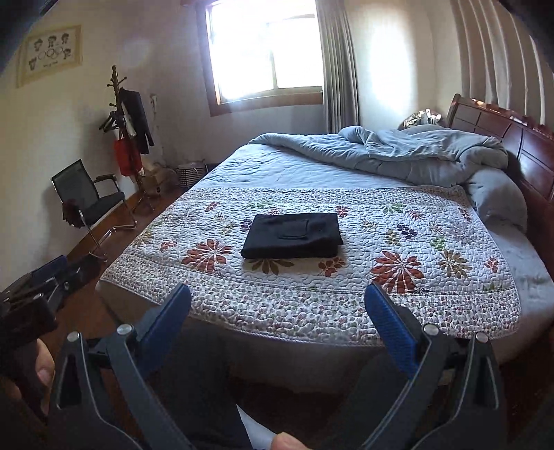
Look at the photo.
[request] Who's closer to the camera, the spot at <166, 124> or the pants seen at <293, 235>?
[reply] Looking at the spot at <166, 124> and the pants seen at <293, 235>, the camera sits closer to the pants seen at <293, 235>.
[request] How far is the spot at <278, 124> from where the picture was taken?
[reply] From the look of it, the spot at <278, 124> is 227.3 centimetres from the camera.
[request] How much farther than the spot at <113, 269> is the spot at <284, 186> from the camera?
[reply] The additional distance from the camera to the spot at <284, 186>, beyond the spot at <113, 269>, is 50.4 centimetres.
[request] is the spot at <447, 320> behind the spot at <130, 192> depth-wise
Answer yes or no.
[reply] no
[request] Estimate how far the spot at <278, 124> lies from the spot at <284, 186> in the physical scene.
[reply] The direct distance between the spot at <284, 186> and the spot at <278, 124> works out to 147.3 centimetres.
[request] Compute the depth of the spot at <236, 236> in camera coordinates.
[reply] The camera sees the spot at <236, 236> at a depth of 78.3 centimetres.
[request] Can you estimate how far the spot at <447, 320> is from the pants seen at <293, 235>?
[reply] The 3D distance between the pants seen at <293, 235> and the spot at <447, 320> comes to 53.8 centimetres.
